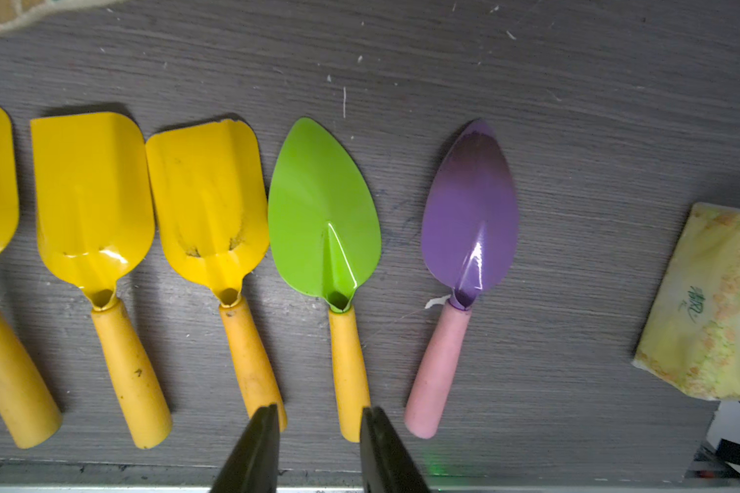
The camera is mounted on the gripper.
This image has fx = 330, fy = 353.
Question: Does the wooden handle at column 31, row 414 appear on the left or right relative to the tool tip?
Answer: Left.

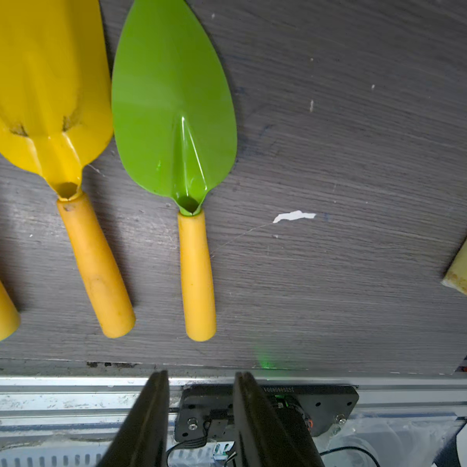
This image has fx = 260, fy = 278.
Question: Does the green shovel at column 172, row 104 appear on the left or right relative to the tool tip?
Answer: Left.

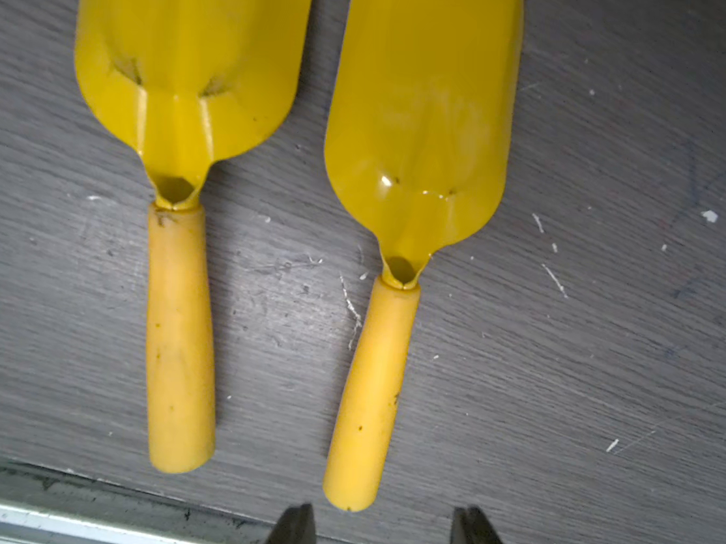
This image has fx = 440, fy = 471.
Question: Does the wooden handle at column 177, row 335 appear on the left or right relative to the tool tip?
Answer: Left.

